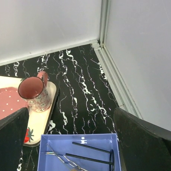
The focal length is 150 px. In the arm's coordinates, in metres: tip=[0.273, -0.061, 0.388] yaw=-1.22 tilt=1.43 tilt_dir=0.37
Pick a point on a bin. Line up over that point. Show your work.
Bin: at (79, 136)
Spot straight below the gripper: (85, 160)
Offset right in the picture ≈ -0.013 m
Offset up in the picture ≈ 0.061 m
Picture right, in the arm's axes = (cos(yaw), sin(yaw)) = (cos(-1.22), sin(-1.22)) = (0.344, -0.939)
Picture up, in the arm's axes = (-sin(yaw), cos(yaw)) = (0.939, 0.344)
Move = offset right × picture right + offset up × picture up = -0.013 × (0.344, -0.939) + 0.061 × (0.939, 0.344) = (0.053, 0.033) m
Goal = tip + move = (0.273, -0.061) + (0.053, 0.033) = (0.326, -0.028) m
Distance to move = √(0.053² + 0.033²) = 0.062 m
Lined up before the move (within 0.02 m)? 0.062 ≥ 0.02, so no
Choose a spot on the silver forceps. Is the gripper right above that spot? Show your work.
Silver forceps: at (63, 159)
Spot straight below the gripper: (85, 160)
Offset right in the picture ≈ -0.067 m
Offset up in the picture ≈ 0.002 m
Picture right, in the arm's axes = (cos(yaw), sin(yaw)) = (cos(-1.22), sin(-1.22)) = (0.344, -0.939)
Picture up, in the arm's axes = (-sin(yaw), cos(yaw)) = (0.939, 0.344)
Move = offset right × picture right + offset up × picture up = -0.067 × (0.344, -0.939) + 0.002 × (0.939, 0.344) = (-0.021, 0.064) m
Goal = tip + move = (0.273, -0.061) + (-0.021, 0.064) = (0.252, 0.003) m
Distance to move = √((-0.021)² + 0.064²) = 0.067 m
Lined up (within 0.02 m)? 0.067 ≥ 0.02, so no
